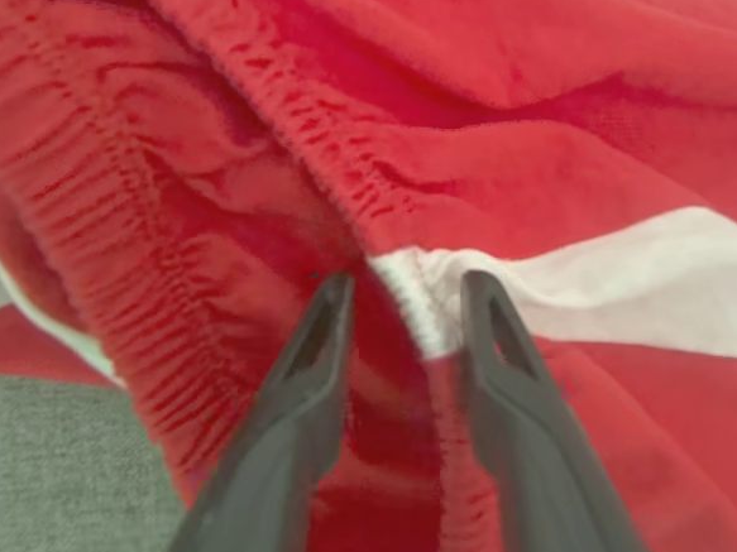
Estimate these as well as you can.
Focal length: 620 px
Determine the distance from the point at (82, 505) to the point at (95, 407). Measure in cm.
2.0 cm
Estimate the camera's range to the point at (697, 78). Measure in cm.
14.1 cm
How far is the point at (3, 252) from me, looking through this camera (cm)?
9.8 cm
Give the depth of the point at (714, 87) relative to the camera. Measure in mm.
143 mm
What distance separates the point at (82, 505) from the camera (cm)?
12.7 cm
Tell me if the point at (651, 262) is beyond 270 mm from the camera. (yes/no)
No
